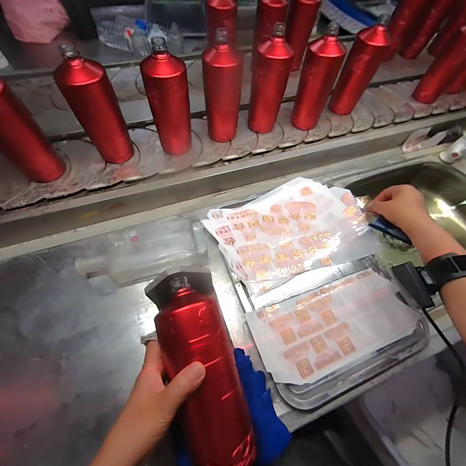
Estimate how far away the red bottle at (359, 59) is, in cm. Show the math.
Opposite edges: (384, 15), (341, 115)
Real size ≈ 29.4 cm
Size in pixels = √((384 - 341)² + (115 - 15)²) = 109 px
Focal length ≈ 230 px
Distance = focal length × real size / size in pixels = 230 × 29.4 / 109 = 62.0 cm
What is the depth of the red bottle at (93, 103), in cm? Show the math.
Opposite edges: (60, 44), (129, 158)
Real size ≈ 27.7 cm
Size in pixels = √((129 - 60)² + (158 - 44)²) = 133 px
Distance = focal length × real size / size in pixels = 230 × 27.7 / 133 = 47.9 cm
